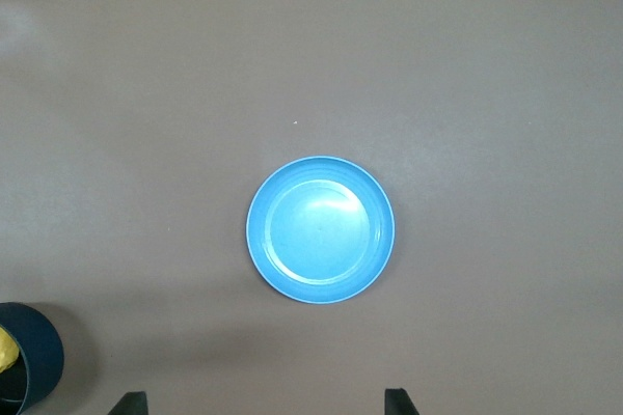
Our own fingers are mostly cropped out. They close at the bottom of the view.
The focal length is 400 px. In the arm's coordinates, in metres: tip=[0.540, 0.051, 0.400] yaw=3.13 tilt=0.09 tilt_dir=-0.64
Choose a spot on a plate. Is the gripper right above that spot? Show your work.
Plate: pixel (322, 229)
Spot straight below the gripper: (302, 275)
Offset right in the picture ~ 0.028 m
Offset up in the picture ~ 0.062 m
Picture right, in the arm's axes = (cos(yaw), sin(yaw)) = (cos(3.13), sin(3.13)) = (-1.000, 0.012)
Picture up, in the arm's axes = (-sin(yaw), cos(yaw)) = (-0.012, -1.000)
Move = offset right * picture right + offset up * picture up = 0.028 * (-1.000, 0.012) + 0.062 * (-0.012, -1.000) = (-0.029, -0.062) m
Goal = tip + move = (0.540, 0.051) + (-0.029, -0.062) = (0.511, -0.011) m
Distance to move = sqrt((-0.029)**2 + (-0.062)**2) = 0.068 m
Lined up (within 0.02 m)? 0.068 >= 0.02, so no
